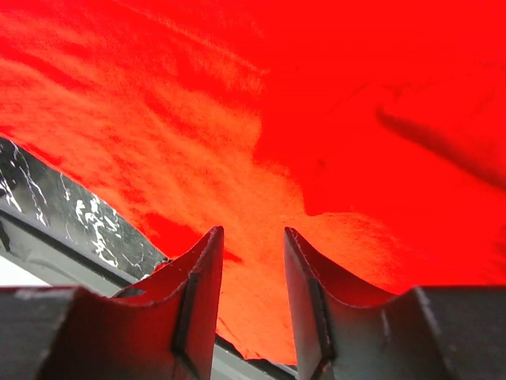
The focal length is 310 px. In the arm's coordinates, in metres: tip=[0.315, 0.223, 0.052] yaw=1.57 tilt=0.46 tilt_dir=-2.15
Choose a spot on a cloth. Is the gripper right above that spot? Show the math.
Cloth: at (198, 118)
Spot straight below the gripper: (280, 186)
Offset right in the picture ≈ -0.050 m
Offset up in the picture ≈ 0.036 m
Picture right, in the arm's axes = (cos(yaw), sin(yaw)) = (cos(1.57), sin(1.57)) = (0.001, 1.000)
Picture up, in the arm's axes = (-sin(yaw), cos(yaw)) = (-1.000, 0.001)
Move = offset right × picture right + offset up × picture up = -0.050 × (0.001, 1.000) + 0.036 × (-1.000, 0.001) = (-0.036, -0.050) m
Target = tip + move = (0.315, 0.223) + (-0.036, -0.050) = (0.279, 0.173) m
Length of the move = √((-0.036)² + (-0.050)²) = 0.062 m
Lined up (within 0.02 m)? 0.062 ≥ 0.02, so no
